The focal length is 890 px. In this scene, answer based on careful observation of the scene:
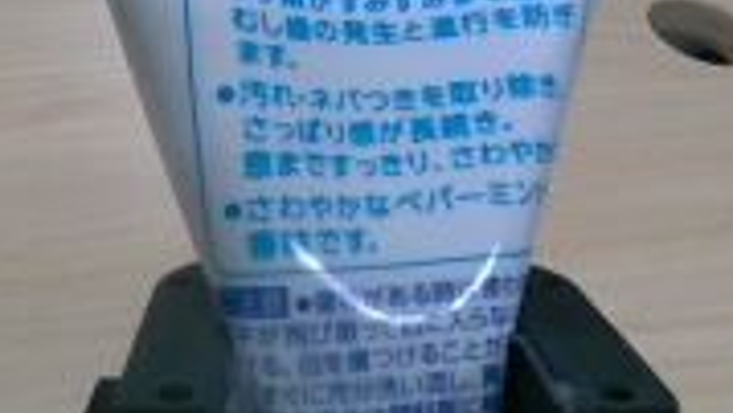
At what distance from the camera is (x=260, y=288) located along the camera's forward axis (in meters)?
0.09

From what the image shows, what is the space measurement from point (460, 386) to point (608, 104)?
11.42 inches

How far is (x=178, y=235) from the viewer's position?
10.61 inches

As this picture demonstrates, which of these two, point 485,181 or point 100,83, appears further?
point 100,83

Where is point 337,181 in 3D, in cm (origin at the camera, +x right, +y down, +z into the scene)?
(-0.3, -0.2, 8.6)

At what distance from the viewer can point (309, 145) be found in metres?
0.09

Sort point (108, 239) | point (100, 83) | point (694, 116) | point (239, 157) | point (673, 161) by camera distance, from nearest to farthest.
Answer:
point (239, 157), point (108, 239), point (100, 83), point (673, 161), point (694, 116)

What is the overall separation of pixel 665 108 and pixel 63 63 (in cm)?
23.2

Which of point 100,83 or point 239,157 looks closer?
point 239,157

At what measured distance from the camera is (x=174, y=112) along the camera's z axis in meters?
0.09

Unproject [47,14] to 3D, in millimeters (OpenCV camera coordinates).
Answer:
(-121, -73, 331)

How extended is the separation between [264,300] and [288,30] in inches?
1.03

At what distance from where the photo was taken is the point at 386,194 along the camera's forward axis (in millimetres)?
87

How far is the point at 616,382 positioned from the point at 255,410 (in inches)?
1.36

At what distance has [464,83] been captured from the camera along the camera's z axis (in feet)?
0.29

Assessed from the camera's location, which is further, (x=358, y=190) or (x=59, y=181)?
(x=59, y=181)

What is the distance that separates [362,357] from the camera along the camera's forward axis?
8.7 cm

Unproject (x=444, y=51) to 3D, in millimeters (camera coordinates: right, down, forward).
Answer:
(7, -15, 88)

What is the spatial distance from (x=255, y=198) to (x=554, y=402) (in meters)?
0.03

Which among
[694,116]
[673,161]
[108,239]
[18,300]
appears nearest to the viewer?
[18,300]

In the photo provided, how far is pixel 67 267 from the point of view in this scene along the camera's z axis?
252 mm

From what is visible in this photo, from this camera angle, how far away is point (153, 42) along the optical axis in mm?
86

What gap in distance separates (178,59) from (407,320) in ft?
0.11
